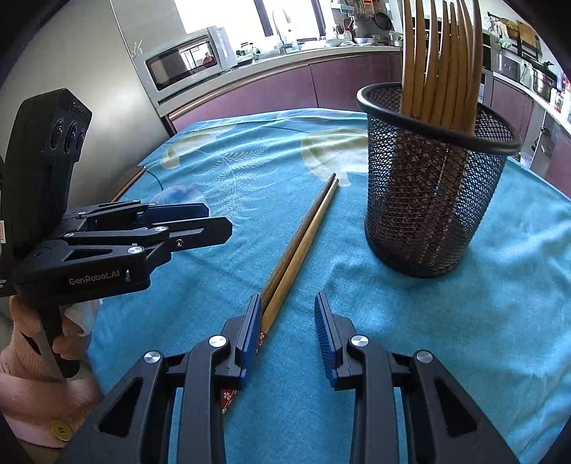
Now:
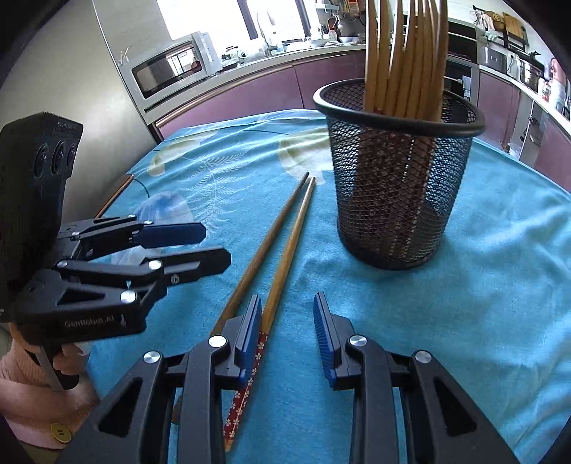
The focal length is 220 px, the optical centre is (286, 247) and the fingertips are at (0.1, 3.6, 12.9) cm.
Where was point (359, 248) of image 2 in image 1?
[389, 255]
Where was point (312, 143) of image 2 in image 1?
[335, 143]
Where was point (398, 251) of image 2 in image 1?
[427, 259]
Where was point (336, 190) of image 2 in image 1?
[368, 193]
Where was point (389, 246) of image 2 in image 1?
[420, 254]
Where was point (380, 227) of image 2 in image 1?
[412, 235]
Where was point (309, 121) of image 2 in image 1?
[331, 120]
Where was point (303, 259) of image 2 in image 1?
[331, 263]
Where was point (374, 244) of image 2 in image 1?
[405, 251]
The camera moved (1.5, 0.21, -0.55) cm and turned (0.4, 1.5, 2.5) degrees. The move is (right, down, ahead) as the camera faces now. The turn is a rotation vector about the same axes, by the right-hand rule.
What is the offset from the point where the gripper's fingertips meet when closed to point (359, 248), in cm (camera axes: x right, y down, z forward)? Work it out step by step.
In image 1: (389, 255)
Lens distortion: too large to triangulate
Depth: about 13.4 cm
Right of the camera: about 4.6 cm
Down from the camera: about 0.1 cm
Offset = (right, down, depth) - fingertips = (4.6, 0.1, 13.4) - (0.1, 3.6, 12.9) = (4.5, -3.5, 0.5) cm
Would the fingertips close on that exact spot? no
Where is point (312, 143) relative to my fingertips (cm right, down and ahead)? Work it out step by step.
In image 1: (335, 143)
Lens distortion: too large to triangulate
Depth: about 24.2 cm
Right of the camera: about 3.1 cm
Down from the camera: about -12.5 cm
Offset = (right, down, depth) - fingertips = (3.1, -12.5, 24.2) - (0.1, 3.6, 12.9) = (3.0, -16.1, 11.3) cm
Would the fingertips close on that exact spot? no
